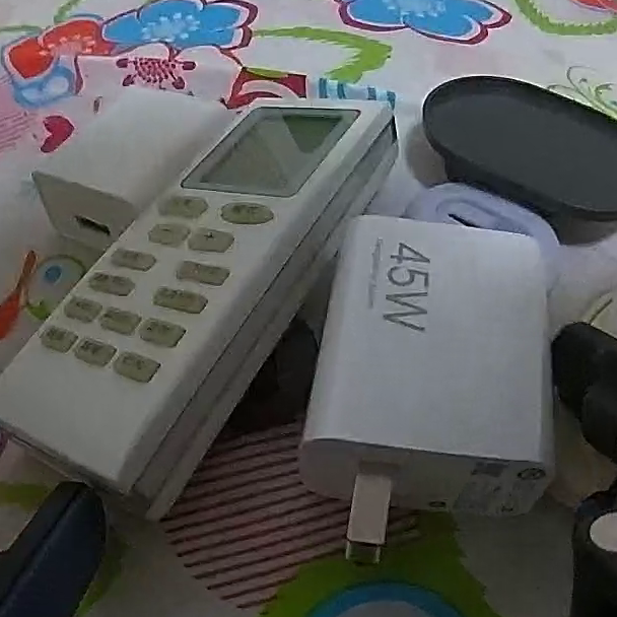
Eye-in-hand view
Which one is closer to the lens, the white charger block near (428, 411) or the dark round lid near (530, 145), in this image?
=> The white charger block.
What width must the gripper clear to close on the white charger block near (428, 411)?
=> 4.4 cm.
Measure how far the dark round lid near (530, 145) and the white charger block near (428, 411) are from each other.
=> 10.0 cm.
